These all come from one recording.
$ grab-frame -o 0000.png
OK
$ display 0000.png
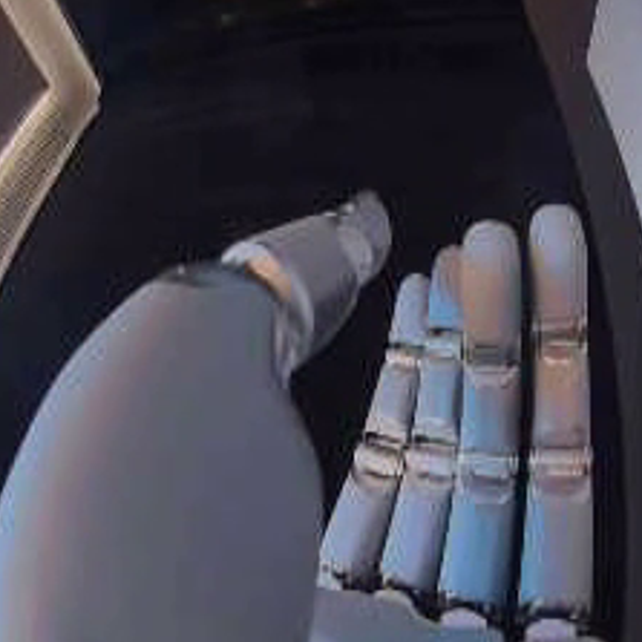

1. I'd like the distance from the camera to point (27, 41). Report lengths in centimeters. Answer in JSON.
{"estimate_cm": 140}
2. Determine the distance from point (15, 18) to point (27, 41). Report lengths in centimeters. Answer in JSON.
{"estimate_cm": 11}
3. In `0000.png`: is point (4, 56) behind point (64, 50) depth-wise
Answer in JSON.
{"estimate": false}
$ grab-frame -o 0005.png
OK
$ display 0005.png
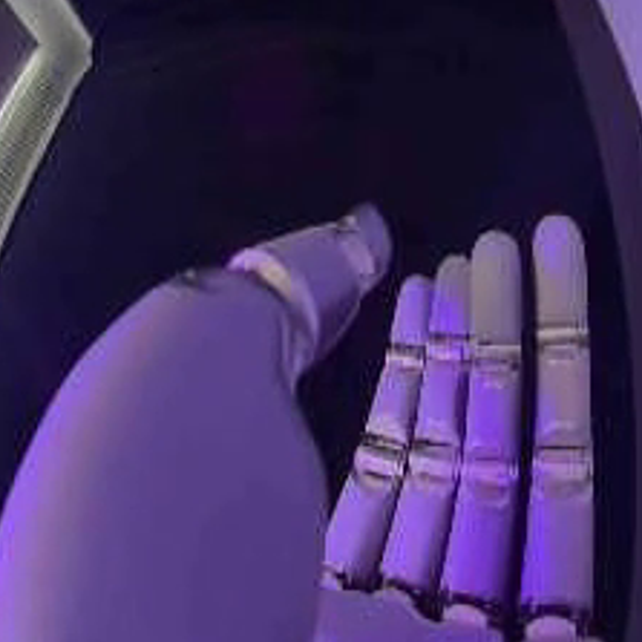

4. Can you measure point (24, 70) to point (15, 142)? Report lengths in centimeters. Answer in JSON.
{"estimate_cm": 34}
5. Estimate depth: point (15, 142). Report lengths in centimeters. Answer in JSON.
{"estimate_cm": 136}
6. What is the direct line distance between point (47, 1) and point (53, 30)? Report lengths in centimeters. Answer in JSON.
{"estimate_cm": 13}
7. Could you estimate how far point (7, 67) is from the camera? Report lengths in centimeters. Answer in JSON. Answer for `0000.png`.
{"estimate_cm": 134}
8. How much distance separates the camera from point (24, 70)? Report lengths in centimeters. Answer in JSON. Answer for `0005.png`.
{"estimate_cm": 141}
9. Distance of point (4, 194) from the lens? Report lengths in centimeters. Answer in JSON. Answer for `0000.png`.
{"estimate_cm": 135}
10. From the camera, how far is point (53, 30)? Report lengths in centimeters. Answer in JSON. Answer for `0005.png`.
{"estimate_cm": 147}
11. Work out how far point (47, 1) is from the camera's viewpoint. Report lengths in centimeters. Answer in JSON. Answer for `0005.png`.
{"estimate_cm": 142}
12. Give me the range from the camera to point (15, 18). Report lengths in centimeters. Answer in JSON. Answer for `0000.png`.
{"estimate_cm": 133}
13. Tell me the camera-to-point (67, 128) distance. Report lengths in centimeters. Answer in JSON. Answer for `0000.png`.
{"estimate_cm": 157}
